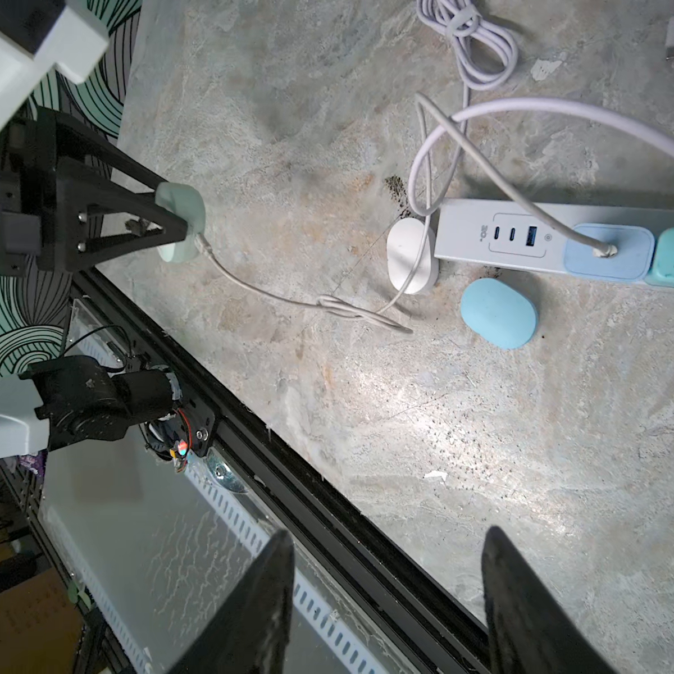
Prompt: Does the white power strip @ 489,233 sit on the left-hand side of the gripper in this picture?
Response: no

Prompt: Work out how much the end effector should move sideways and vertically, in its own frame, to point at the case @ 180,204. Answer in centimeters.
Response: To center the case @ 180,204 on the tool axis, the gripper moves 15.0 centimeters to the left and 4.2 centimeters up.

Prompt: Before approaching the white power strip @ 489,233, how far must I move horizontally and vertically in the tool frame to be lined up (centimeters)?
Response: Move the gripper 7.8 centimeters to the right and 2.5 centimeters up.

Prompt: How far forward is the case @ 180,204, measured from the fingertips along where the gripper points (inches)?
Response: Approximately 9.0 inches.

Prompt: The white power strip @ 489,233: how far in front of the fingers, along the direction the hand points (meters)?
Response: Close to 0.215 meters.

